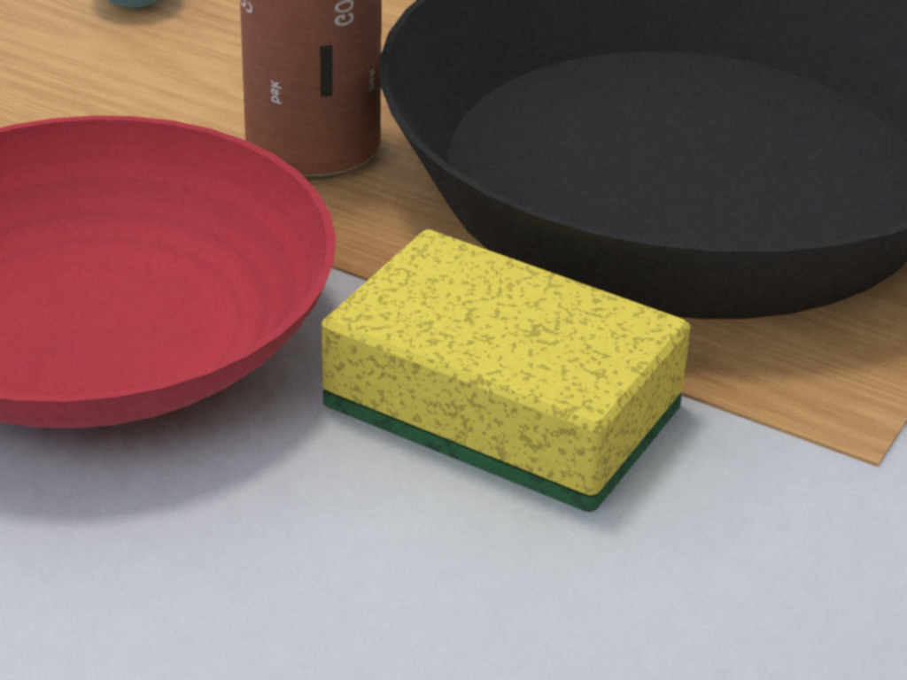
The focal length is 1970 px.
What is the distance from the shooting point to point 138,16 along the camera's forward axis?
0.863m

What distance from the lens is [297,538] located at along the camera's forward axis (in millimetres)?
599

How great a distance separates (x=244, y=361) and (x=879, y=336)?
0.229 metres

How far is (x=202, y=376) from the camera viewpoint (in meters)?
0.599

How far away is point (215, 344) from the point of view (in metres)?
0.669

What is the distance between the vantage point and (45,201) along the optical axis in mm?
715

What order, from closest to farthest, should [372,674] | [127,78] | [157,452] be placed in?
[372,674]
[157,452]
[127,78]

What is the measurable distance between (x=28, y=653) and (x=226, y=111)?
304 mm

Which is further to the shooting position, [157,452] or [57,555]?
[157,452]

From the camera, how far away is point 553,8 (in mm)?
829

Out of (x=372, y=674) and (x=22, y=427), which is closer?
(x=372, y=674)

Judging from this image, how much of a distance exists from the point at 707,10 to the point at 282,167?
9.29 inches

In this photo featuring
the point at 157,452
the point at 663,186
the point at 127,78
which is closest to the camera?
the point at 157,452

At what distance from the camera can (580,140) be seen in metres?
0.781

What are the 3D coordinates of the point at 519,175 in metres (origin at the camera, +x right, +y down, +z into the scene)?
(0.025, -0.063, 0.759)

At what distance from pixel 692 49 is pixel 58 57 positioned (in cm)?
26.9

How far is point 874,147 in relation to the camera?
78.4cm

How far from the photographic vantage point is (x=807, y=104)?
0.809m

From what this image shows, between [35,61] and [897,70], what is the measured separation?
1.172 feet

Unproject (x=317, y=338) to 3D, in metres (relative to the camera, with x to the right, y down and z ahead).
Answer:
(-0.047, 0.000, 0.680)

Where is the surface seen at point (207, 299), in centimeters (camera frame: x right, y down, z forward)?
(-8.6, -1.4, 69.0)

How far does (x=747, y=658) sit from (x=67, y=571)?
20.1 centimetres

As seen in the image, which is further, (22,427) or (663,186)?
(663,186)
